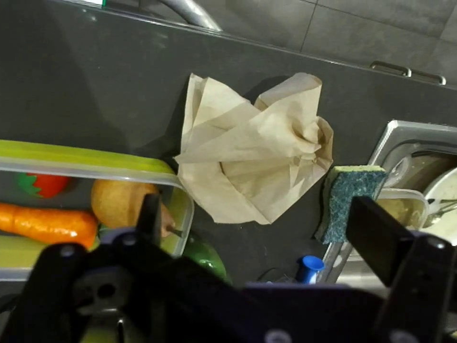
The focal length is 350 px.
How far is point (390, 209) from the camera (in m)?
0.623
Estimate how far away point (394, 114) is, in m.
0.425
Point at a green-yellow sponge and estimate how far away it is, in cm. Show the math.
Location: (353, 180)
Opposite edges: (323, 243), (362, 165)
Size in the image = sqrt((362 - 323)^2 + (243 - 165)^2) = 87 px
Actual size: about 11.3 cm
Depth = focal length * actual size / size in the image = 350 * 11.3 / 87 = 45.5 cm
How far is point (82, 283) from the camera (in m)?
0.103
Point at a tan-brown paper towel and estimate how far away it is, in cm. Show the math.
Location: (254, 158)
Opposite edges: (181, 149), (331, 147)
Size in the image = sqrt((331 - 181)^2 + (149 - 147)^2) = 150 px
Actual size: about 14.5 cm
Depth = focal length * actual size / size in the image = 350 * 14.5 / 150 = 33.8 cm
